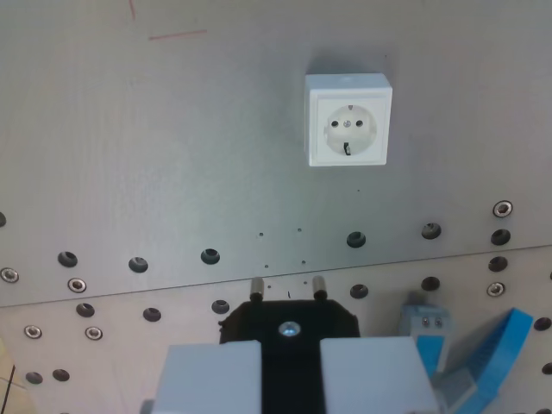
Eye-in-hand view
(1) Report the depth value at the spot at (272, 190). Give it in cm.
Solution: About 47.0 centimetres.
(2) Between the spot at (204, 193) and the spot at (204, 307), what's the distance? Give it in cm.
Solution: About 12.8 centimetres.
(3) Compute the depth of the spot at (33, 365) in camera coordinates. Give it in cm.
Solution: About 57.1 centimetres.
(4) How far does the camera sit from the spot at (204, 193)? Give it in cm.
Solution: About 47.3 centimetres.
